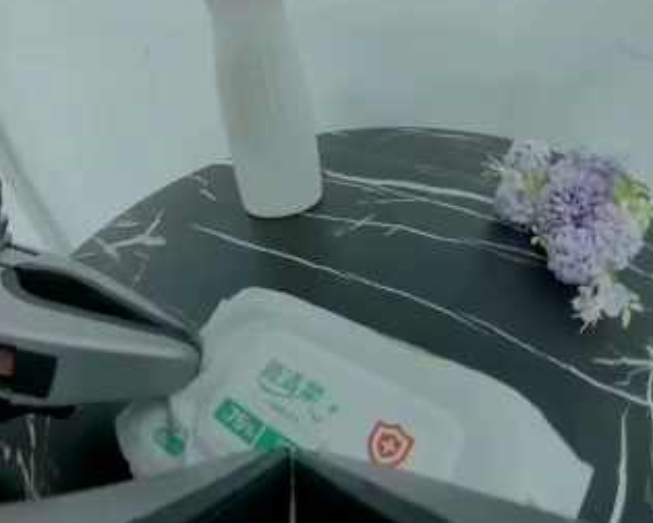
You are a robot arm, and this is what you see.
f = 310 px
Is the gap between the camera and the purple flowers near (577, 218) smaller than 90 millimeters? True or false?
False

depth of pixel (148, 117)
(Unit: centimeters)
Close to 46.0 centimeters.

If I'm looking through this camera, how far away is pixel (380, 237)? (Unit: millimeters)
Estimated at 284 millimeters.

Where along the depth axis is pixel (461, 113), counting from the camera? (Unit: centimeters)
Close to 58.3 centimeters.

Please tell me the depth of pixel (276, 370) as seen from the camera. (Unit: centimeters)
Around 12.4 centimeters.

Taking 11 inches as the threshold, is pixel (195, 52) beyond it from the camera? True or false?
True

